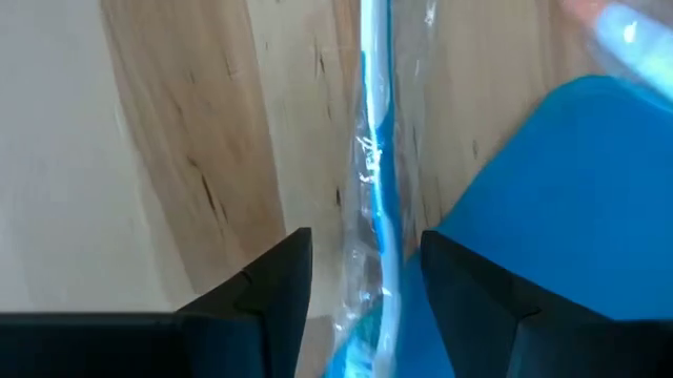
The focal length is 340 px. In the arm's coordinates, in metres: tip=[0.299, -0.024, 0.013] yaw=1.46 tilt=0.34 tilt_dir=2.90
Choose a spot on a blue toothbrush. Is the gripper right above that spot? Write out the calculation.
Blue toothbrush: pixel (374, 180)
Where the gripper would land: (368, 248)
Error right in the picture ≈ 0.002 m
Error up in the picture ≈ 0.023 m
Picture right, in the arm's axes = (cos(yaw), sin(yaw)) = (cos(1.46), sin(1.46)) = (0.111, 0.994)
Picture up, in the arm's axes = (-sin(yaw), cos(yaw)) = (-0.994, 0.111)
Move = error right · picture right + error up · picture up = 0.002 · (0.111, 0.994) + 0.023 · (-0.994, 0.111) = (-0.023, 0.005) m
Target = tip + move = (0.299, -0.024) + (-0.023, 0.005) = (0.276, -0.019) m
Distance to move = √((-0.023)² + 0.005²) = 0.024 m
Lined up (within 0.02 m)? 0.024 ≥ 0.02, so no
